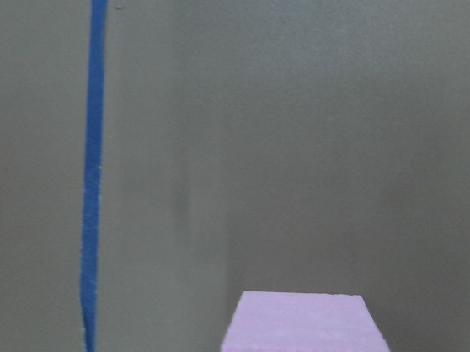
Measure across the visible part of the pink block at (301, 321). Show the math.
True size ~ 5.9 cm
Opposite edges: (232, 321), (373, 321)
Apparent size = 373 - 232 = 141 px
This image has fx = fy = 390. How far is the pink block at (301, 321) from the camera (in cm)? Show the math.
Depth = focal length * true size / apparent size = 390 * 5.9 / 141 = 16.3 cm
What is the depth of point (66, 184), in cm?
22.0
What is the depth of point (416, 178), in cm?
20.0
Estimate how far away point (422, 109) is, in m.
0.201
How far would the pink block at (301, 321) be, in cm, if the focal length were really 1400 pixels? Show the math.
Depth = focal length * true size / apparent size = 1400 * 5.9 / 141 = 58.6 cm
